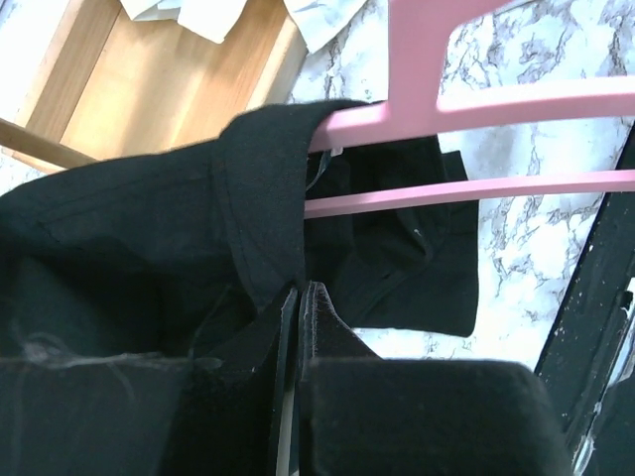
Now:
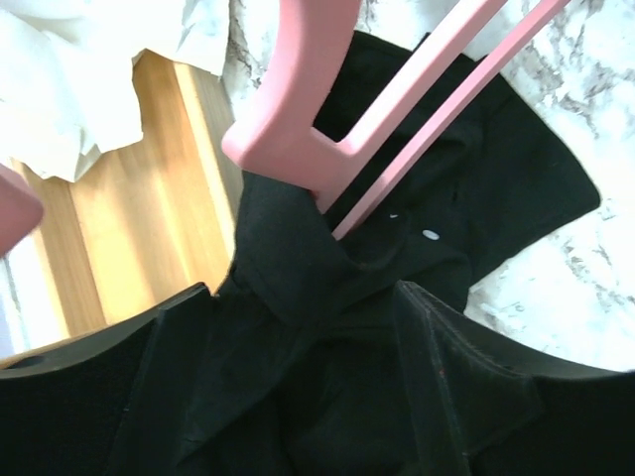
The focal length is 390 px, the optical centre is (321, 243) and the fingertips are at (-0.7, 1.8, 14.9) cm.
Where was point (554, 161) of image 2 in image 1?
[465, 290]
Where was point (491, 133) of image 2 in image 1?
[444, 244]
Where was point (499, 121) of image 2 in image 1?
[456, 240]
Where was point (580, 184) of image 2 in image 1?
[468, 317]
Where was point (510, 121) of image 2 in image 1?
[461, 246]
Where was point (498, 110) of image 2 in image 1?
[460, 234]
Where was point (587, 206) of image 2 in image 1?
[460, 332]
